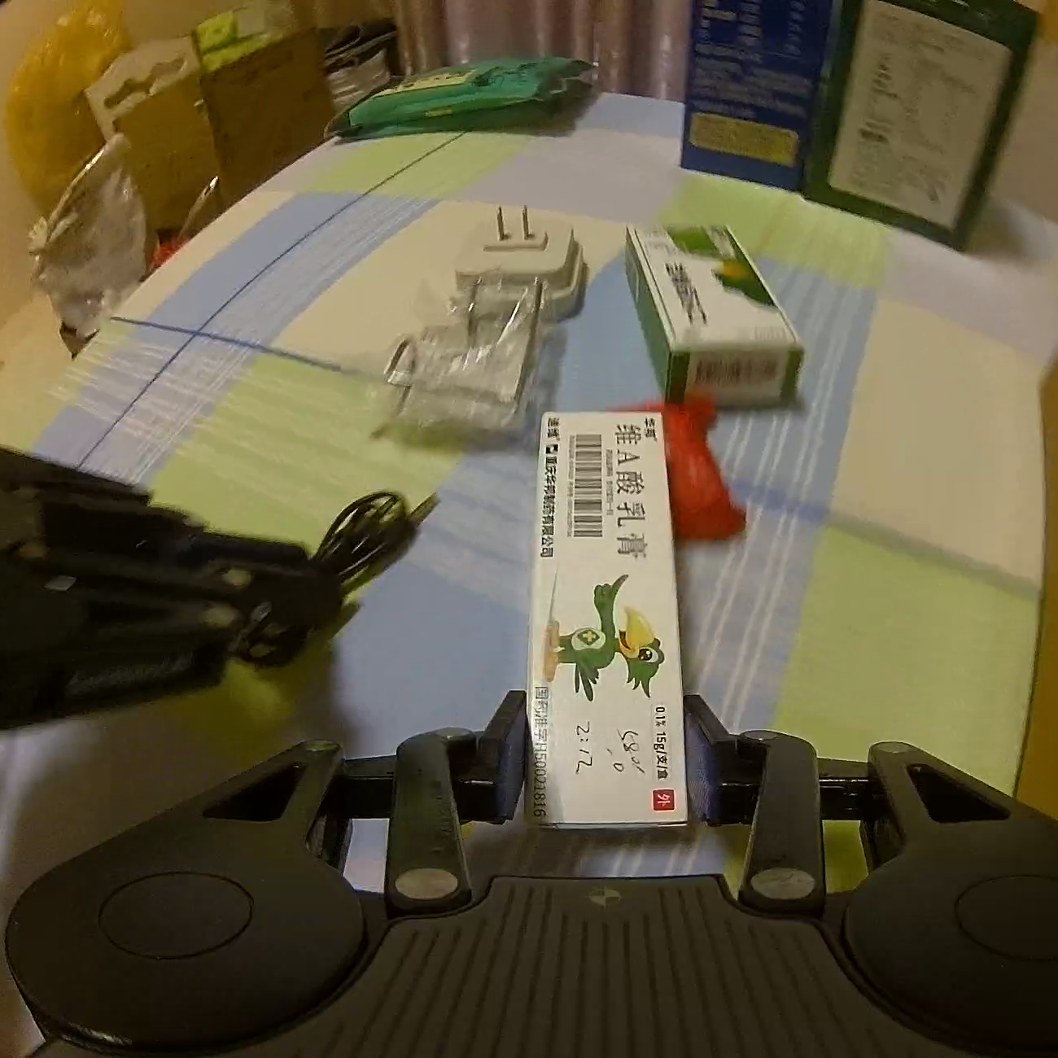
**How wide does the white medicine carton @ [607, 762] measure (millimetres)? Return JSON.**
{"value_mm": 36}

